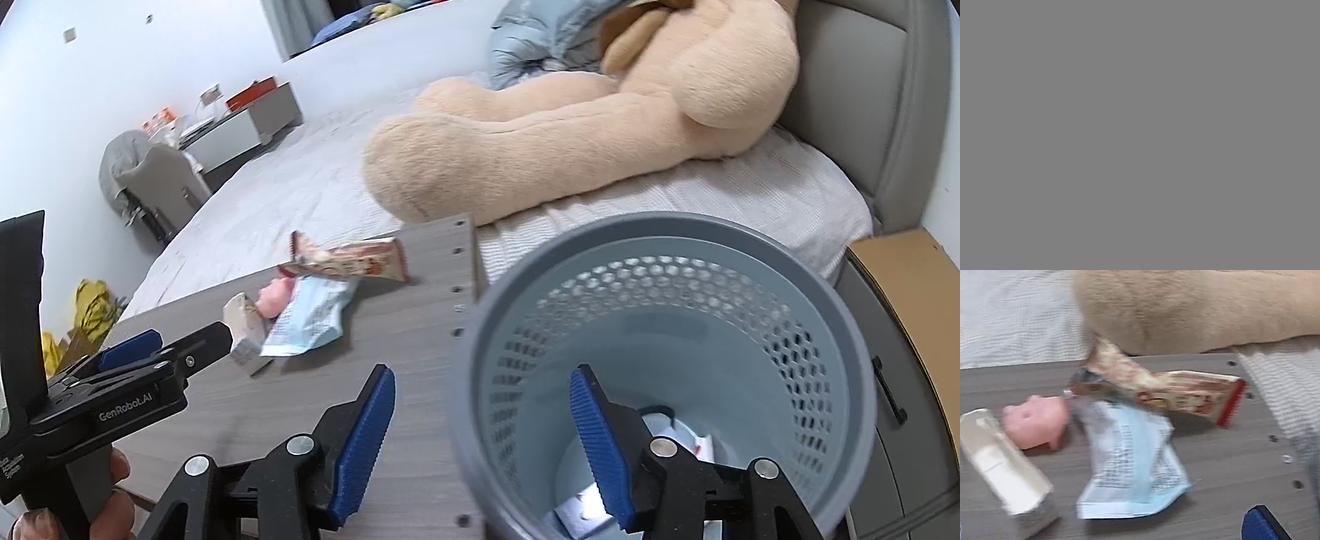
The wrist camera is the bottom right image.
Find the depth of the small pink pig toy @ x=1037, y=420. roughly 23.9 centimetres
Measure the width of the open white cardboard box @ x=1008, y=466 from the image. roughly 2.8 centimetres
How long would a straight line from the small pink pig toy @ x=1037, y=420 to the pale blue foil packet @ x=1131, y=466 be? roughly 7.4 centimetres
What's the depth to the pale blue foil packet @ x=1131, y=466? roughly 20.6 centimetres
